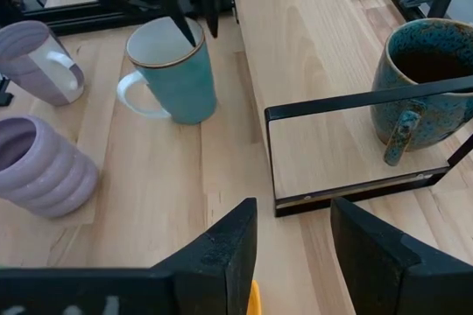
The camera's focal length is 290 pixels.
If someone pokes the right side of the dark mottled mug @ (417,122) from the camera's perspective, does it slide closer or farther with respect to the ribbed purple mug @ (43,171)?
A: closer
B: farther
A

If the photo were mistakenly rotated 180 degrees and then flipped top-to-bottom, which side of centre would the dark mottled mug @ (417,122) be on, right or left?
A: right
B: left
B

